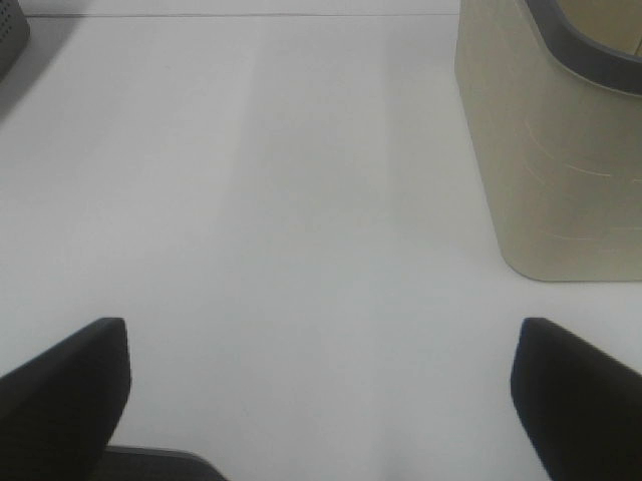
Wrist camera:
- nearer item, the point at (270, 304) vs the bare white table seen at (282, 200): the point at (270, 304)
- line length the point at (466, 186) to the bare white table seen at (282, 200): 6.8 inches
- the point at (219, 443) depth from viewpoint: 13.2 inches
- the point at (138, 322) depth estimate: 15.7 inches
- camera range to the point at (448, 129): 20.7 inches
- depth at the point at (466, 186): 18.6 inches
